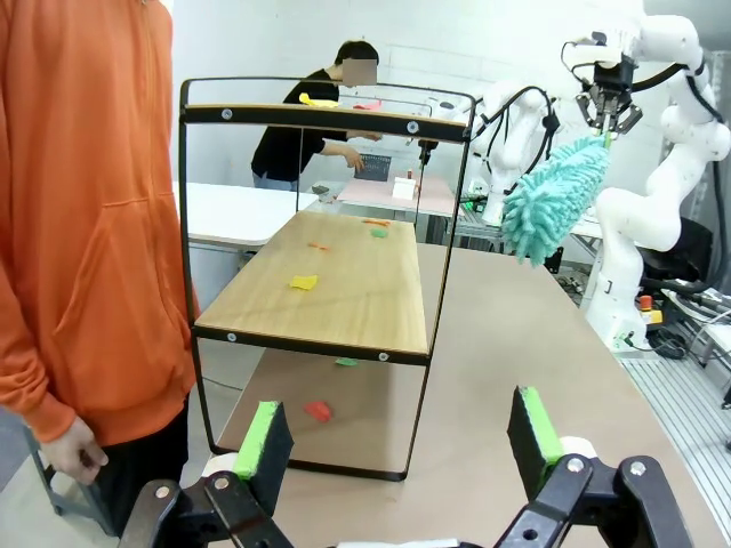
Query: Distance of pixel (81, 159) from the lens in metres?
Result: 0.36 m
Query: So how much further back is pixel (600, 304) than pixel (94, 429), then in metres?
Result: 0.48 m
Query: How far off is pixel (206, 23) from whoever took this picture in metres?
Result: 1.72 m
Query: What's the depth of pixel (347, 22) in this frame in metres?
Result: 2.94 m
